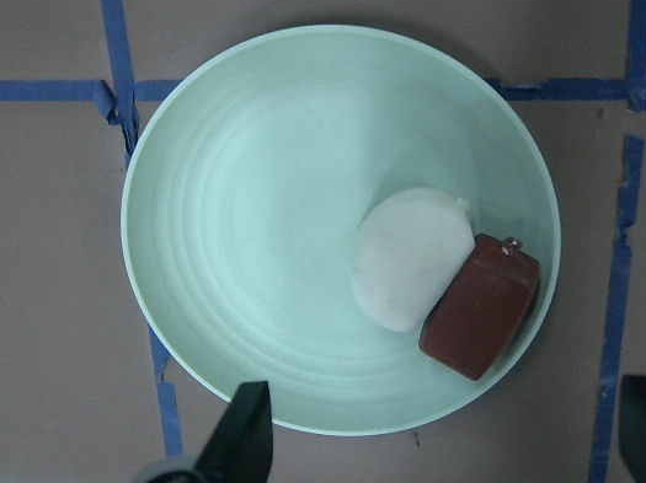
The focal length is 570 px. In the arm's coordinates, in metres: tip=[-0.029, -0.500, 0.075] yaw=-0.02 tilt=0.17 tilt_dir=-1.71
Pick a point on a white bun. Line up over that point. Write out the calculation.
White bun: at (406, 256)
Going straight down, the gripper lands at: (430, 259)
Gap right in the picture: about -0.011 m
Gap up in the picture: about 0.001 m
Picture right, in the arm's axes = (cos(yaw), sin(yaw)) = (cos(-0.02), sin(-0.02)) = (1.000, -0.020)
Picture up, in the arm's axes = (-sin(yaw), cos(yaw)) = (0.020, 1.000)
Move = gap right * picture right + gap up * picture up = -0.011 * (1.000, -0.020) + 0.001 * (0.020, 1.000) = (-0.011, 0.001) m
Target = tip + move = (-0.029, -0.500) + (-0.011, 0.001) = (-0.040, -0.499) m
Length of the move = sqrt((-0.011)^2 + 0.001^2) = 0.011 m
Already lined up (within 0.02 m)? 0.011 < 0.02, so yes
